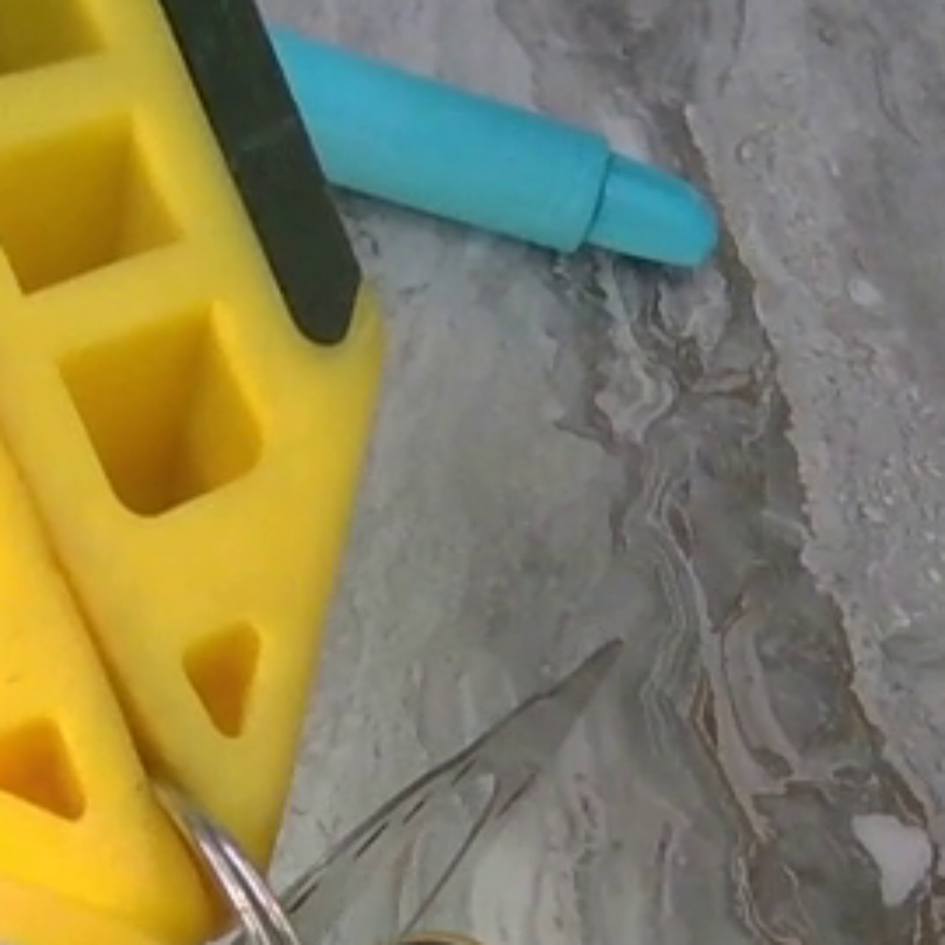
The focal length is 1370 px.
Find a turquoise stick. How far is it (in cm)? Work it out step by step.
Pixel: (467, 145)
Endpoints: (463, 223), (503, 107)
Size in pixels = sqrt((503 - 463)^2 + (223 - 107)^2) = 123 px
True size ≈ 3.1 cm
Depth = focal length * true size / size in pixels = 1370 * 3.1 / 123 = 34.5 cm
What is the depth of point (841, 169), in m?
0.429
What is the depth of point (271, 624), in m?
0.081
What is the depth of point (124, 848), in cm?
7.5
